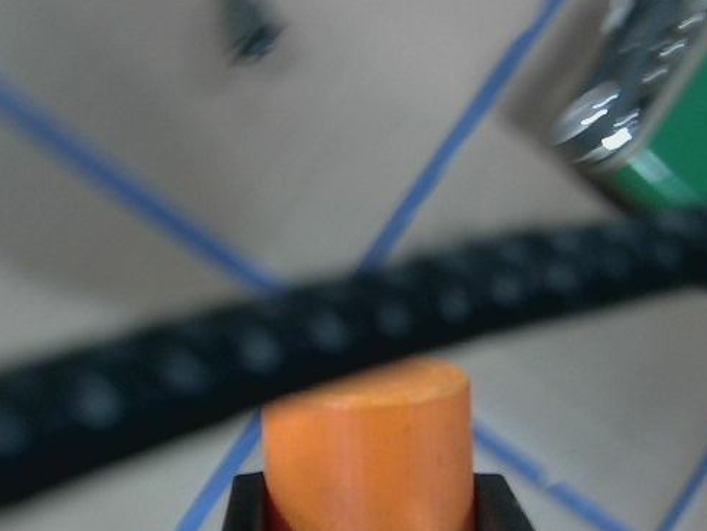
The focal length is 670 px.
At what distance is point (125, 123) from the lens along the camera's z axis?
301mm

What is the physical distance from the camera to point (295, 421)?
5.42 inches

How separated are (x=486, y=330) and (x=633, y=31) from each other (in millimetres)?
155

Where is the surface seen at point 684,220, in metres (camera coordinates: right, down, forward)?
(0.147, -0.020, 0.307)

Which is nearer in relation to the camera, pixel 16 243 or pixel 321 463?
pixel 321 463

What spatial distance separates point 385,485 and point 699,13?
0.277 m

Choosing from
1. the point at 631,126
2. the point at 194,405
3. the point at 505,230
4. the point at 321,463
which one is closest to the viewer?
the point at 321,463

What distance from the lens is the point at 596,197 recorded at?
0.367 metres

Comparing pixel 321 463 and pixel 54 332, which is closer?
pixel 321 463

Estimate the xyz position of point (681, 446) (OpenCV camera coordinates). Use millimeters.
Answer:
(188, 104, 395)

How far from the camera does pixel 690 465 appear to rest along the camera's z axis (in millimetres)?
397

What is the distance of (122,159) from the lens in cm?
30.1

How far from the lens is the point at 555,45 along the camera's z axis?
35.6 centimetres

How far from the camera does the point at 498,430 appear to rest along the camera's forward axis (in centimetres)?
36.2

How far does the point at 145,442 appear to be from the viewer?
0.608ft

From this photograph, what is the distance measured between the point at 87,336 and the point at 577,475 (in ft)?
0.888

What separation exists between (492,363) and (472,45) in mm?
164

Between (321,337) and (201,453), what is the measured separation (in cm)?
15.9

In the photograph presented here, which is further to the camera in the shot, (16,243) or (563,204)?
(563,204)

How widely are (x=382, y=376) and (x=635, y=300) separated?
27.5cm

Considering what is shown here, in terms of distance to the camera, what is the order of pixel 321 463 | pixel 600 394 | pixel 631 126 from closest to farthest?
1. pixel 321 463
2. pixel 631 126
3. pixel 600 394

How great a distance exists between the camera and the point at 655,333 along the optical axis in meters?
0.385

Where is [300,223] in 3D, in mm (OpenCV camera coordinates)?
(-26, -20, 326)
